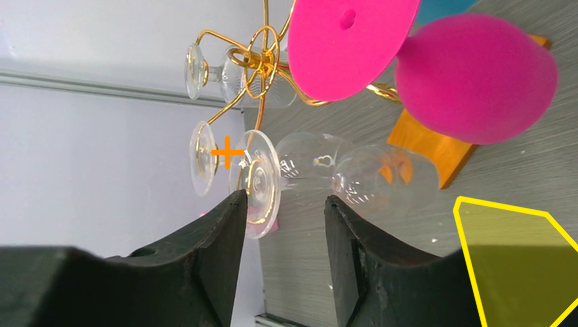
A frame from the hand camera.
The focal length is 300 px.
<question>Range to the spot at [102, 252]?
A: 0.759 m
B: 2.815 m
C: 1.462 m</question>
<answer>A</answer>
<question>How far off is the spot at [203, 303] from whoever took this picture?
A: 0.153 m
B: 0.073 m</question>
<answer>B</answer>
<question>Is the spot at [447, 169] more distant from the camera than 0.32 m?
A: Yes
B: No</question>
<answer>A</answer>
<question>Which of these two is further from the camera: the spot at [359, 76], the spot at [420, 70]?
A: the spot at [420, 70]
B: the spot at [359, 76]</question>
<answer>A</answer>
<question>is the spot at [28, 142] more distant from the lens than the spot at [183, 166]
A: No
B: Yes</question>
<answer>A</answer>
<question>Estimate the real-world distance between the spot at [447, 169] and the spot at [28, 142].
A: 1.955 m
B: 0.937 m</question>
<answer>B</answer>
